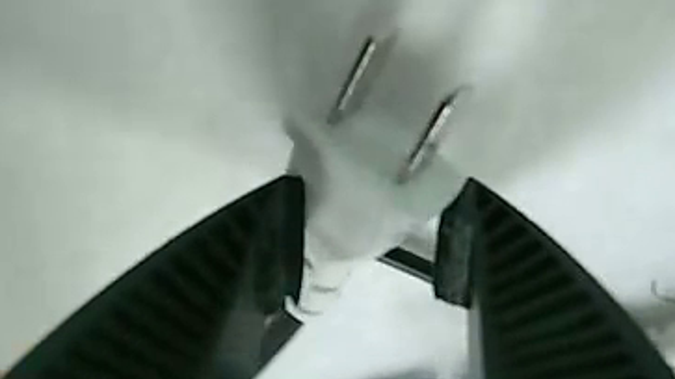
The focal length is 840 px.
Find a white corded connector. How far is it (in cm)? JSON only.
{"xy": [378, 177], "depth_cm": 12.6}
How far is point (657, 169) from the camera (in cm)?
12.2
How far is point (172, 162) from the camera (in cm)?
13.4
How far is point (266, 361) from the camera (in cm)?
15.4
